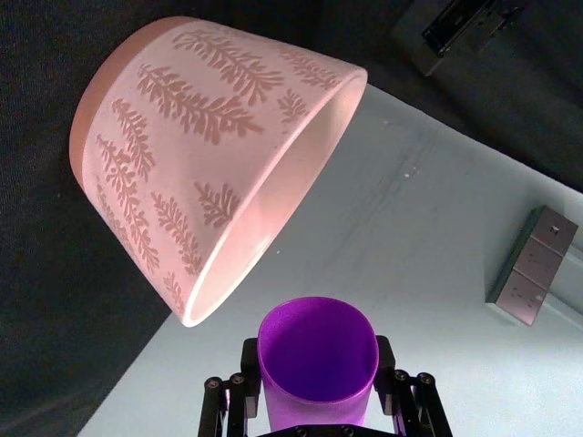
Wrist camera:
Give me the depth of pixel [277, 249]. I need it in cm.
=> 77.0 centimeters
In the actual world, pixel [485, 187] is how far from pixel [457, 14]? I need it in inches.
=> 27.2 inches
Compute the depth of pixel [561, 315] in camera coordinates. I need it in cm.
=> 77.2 centimeters
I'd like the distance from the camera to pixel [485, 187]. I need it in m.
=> 0.838 meters
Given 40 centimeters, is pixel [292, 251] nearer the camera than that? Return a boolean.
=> false
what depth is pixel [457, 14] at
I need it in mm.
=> 242 millimeters
